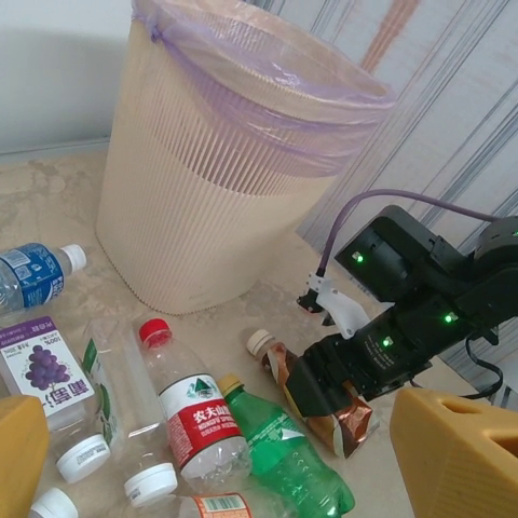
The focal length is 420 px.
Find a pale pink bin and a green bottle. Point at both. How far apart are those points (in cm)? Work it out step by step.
Pale pink bin: at (195, 194), depth ≈ 39.4 cm
Green bottle: at (286, 454), depth ≈ 37.6 cm
Difference in the image plane ≈ 24.9 cm
Depth difference = 39.4 − 37.6 = 1.8 cm
Straight-line distance = √(difference in the image plane² + depth difference²) = √(24.9² + 1.8²) = 25.0 cm
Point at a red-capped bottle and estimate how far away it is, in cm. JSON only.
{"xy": [195, 414], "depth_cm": 35.9}
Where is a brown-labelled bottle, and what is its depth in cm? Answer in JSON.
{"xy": [351, 424], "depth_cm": 41.5}
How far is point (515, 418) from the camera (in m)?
0.074
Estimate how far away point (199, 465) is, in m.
0.340
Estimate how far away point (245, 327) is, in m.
0.545
